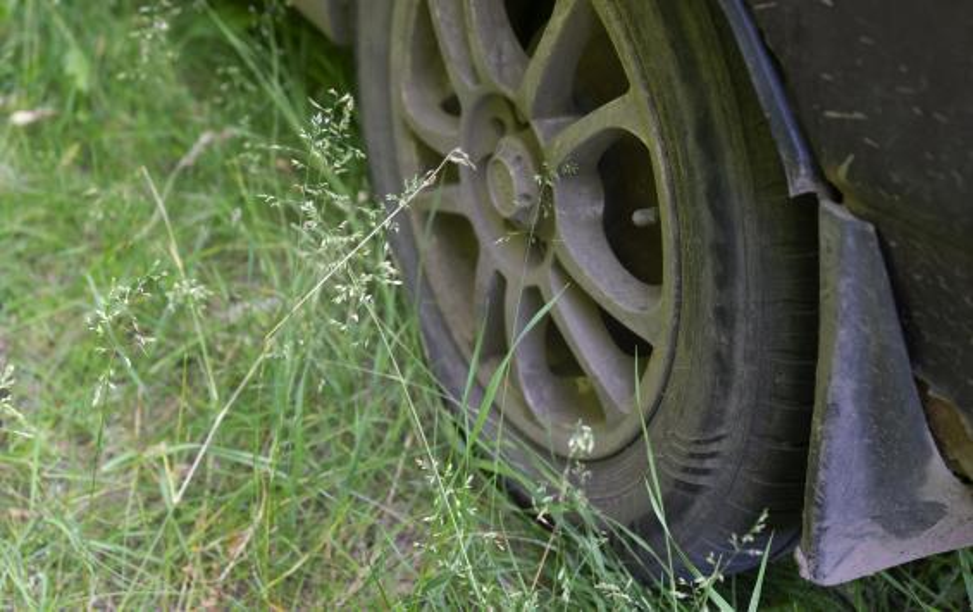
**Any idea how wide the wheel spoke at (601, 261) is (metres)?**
0.03 m

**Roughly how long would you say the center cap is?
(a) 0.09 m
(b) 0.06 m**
(b)

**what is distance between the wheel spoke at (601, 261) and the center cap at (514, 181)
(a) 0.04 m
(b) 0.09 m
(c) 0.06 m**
(b)

